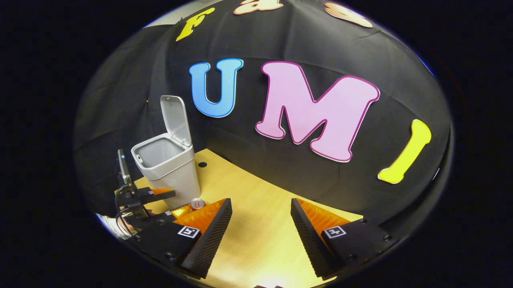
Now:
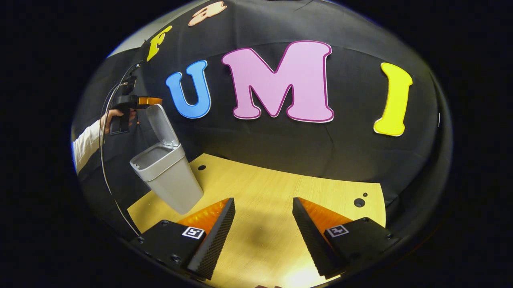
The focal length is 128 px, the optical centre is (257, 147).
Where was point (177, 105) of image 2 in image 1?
[195, 97]
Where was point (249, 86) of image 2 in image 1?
[282, 106]
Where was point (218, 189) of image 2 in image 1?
[217, 191]
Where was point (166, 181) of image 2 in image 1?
[170, 181]
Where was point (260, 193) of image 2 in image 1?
[257, 206]
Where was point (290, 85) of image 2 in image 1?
[324, 120]
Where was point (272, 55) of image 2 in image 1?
[319, 82]
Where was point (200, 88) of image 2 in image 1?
[226, 88]
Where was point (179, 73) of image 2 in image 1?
[208, 65]
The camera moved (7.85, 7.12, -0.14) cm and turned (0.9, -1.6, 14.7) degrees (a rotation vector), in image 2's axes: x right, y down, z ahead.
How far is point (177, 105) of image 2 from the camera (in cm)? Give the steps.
Match in image 1: (195, 97)
Lens distortion: too large to triangulate
Depth by eye ≈ 59.5 cm
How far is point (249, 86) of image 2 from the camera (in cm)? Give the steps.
Match in image 1: (282, 106)
Lens distortion: too large to triangulate
Depth by eye ≈ 38.4 cm
